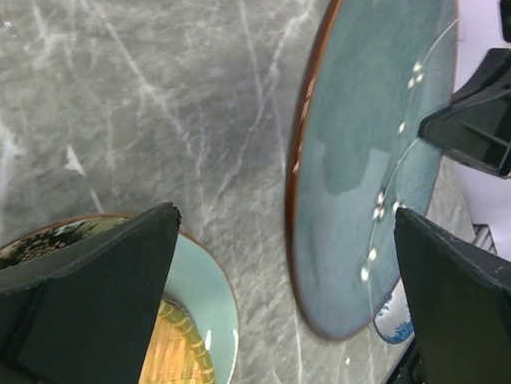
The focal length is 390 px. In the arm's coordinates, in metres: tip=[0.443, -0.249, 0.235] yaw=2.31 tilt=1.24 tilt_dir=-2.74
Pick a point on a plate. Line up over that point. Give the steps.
Plate: at (378, 125)
Where the gripper would land: (285, 214)
Offset right in the image ≈ 0.074 m
Offset up in the image ≈ 0.054 m
Image right, in the arm's axes = (cos(yaw), sin(yaw)) = (cos(2.31), sin(2.31)) = (-0.674, 0.739)
Image up, in the arm's axes = (-sin(yaw), cos(yaw)) = (-0.739, -0.674)
Move = offset right × image right + offset up × image up = 0.074 × (-0.674, 0.739) + 0.054 × (-0.739, -0.674) = (-0.090, 0.018) m
New position = tip + move = (0.443, -0.249) + (-0.090, 0.018) = (0.353, -0.231) m
Distance to move = √((-0.090)² + 0.018²) = 0.092 m
Lined up before the move (within 0.02 m)? 0.092 ≥ 0.02, so no
